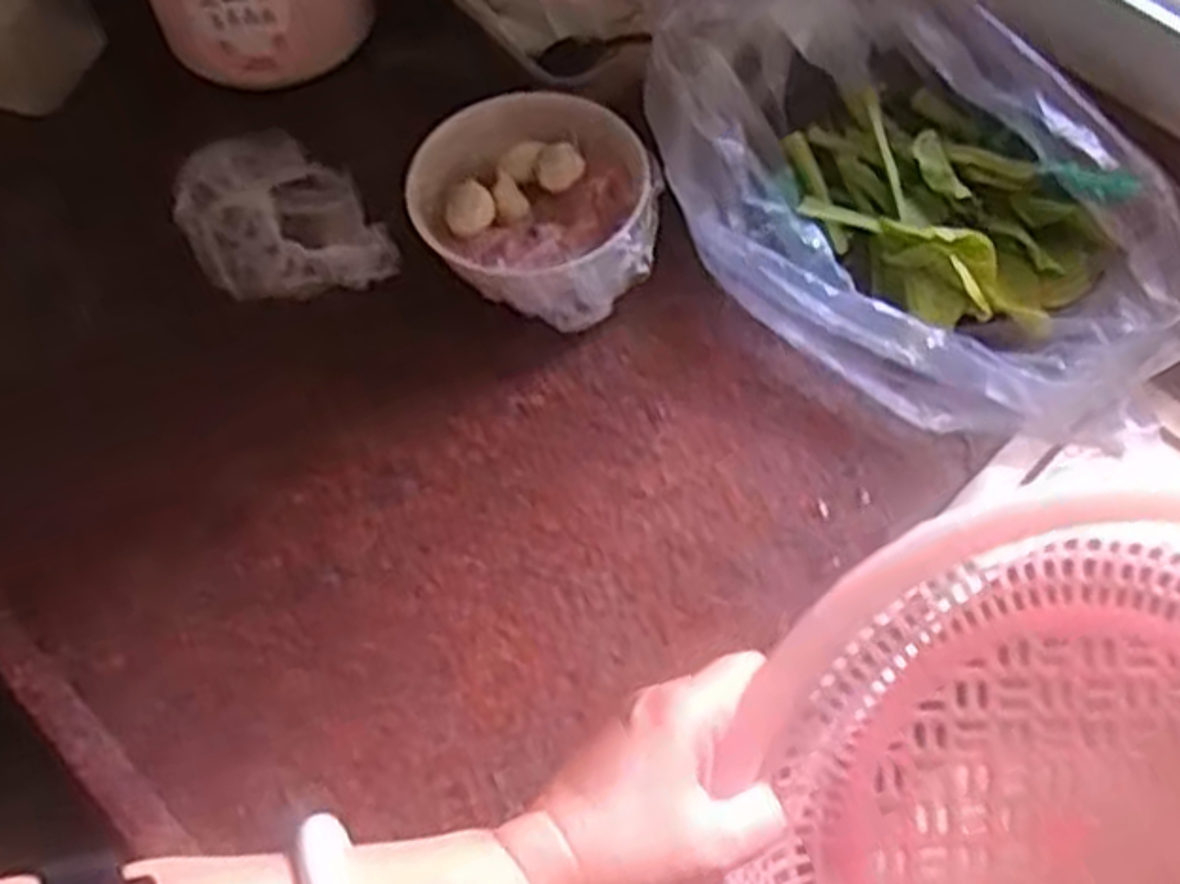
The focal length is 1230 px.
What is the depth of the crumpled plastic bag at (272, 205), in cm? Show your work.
Edges: (178, 228), (387, 228)
Physical span: about 11.4 cm
Apparent span = 387 - 178 = 209 px
Depth = focal length * physical span / apparent span = 1230 * 11.4 / 209 = 67.1 cm
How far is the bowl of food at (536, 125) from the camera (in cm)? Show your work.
Edges: (406, 210), (659, 210)
Physical span: about 13.6 cm
Apparent span = 659 - 406 = 253 px
Depth = focal length * physical span / apparent span = 1230 * 13.6 / 253 = 66.1 cm
